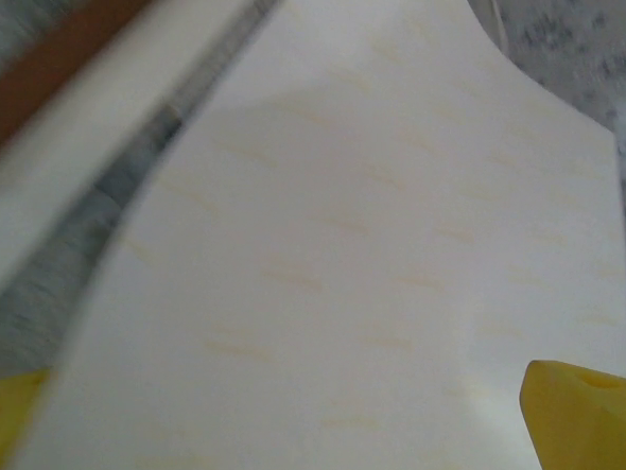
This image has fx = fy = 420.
Question: In this photo, does the spot at (118, 82) lie less than 0.1 metres from the point the shot was taken from?
Answer: No

Question: In this photo, does the spot at (568, 465) lie less than 0.032 metres from the point the shot was taken from?
Answer: No

Question: In this photo, does the spot at (169, 281) lie less than 0.37 metres from the point the shot was taken from?
Answer: Yes

Question: In this photo, does the spot at (144, 86) lie less than 0.3 metres from the point the shot was taken from?
Answer: Yes

Question: In this photo, does the spot at (454, 407) lie less than 0.6 metres from the point the shot was taken from?
Answer: Yes

